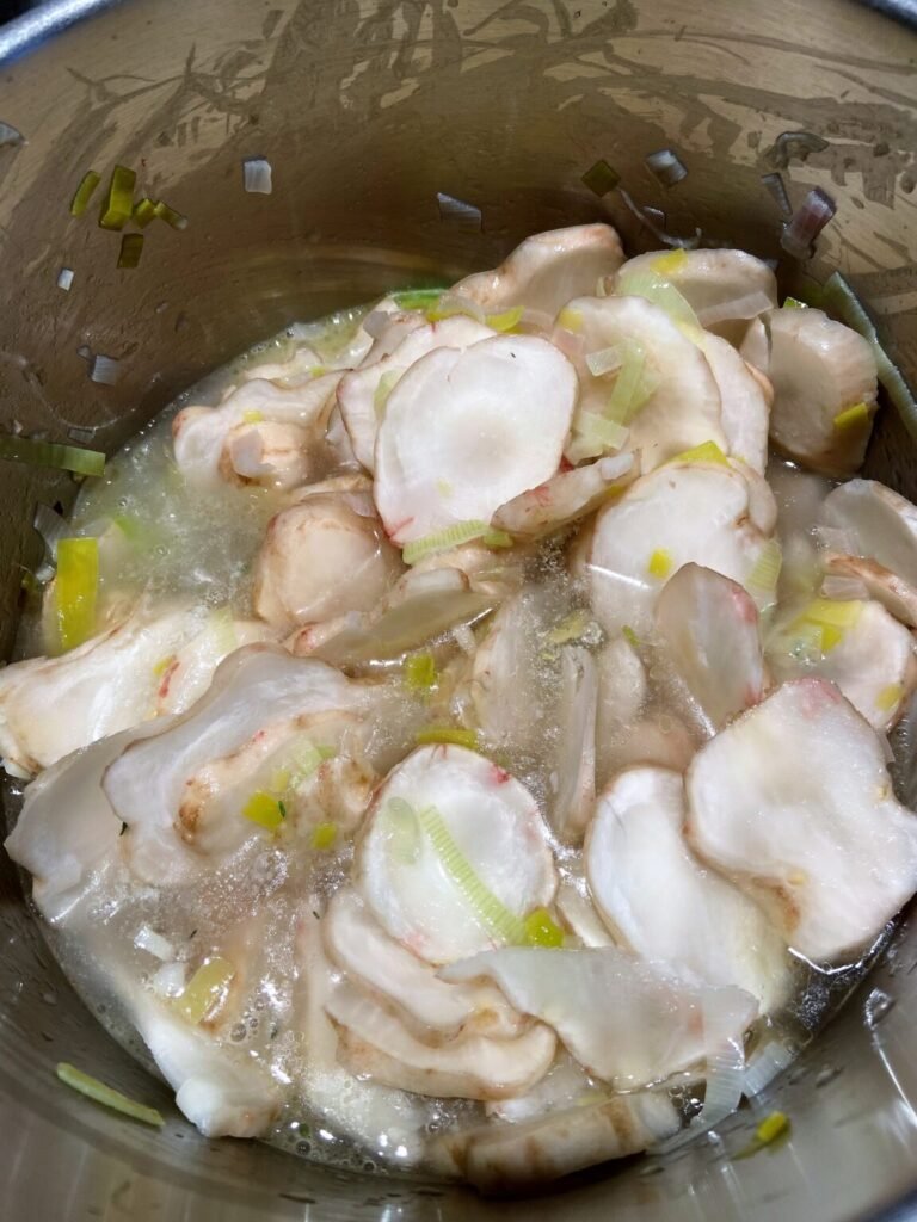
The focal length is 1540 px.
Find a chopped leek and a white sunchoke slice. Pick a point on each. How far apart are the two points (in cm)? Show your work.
Chopped leek: at (471, 881), depth ≈ 26.2 cm
White sunchoke slice: at (614, 1007), depth ≈ 25.0 cm
Gap in the image plane ≈ 2.9 cm
Depth gap = 26.2 − 25.0 = 1.2 cm
Straight-line distance = √(gap in the image plane² + depth gap²) = √(2.9² + 1.2²) = 3.1 cm
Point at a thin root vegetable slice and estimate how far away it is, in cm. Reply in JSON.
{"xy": [469, 433], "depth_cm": 29.9}
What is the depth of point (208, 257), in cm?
33.9
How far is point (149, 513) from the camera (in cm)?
33.1
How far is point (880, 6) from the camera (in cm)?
28.2
